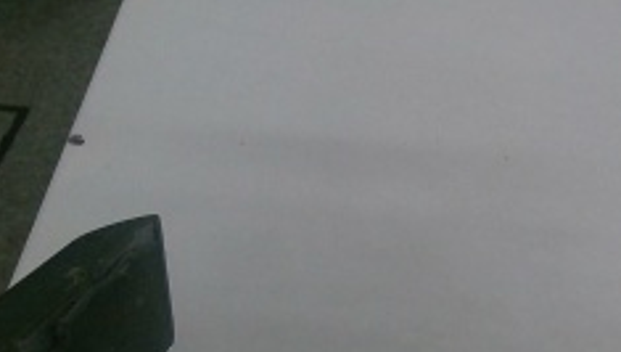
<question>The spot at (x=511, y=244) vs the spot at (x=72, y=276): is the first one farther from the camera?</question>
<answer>Yes.</answer>
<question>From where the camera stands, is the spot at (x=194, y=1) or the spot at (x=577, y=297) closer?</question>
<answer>The spot at (x=577, y=297) is in front.</answer>
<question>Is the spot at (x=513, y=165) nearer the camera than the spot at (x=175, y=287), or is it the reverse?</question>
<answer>The spot at (x=175, y=287) is closer.</answer>
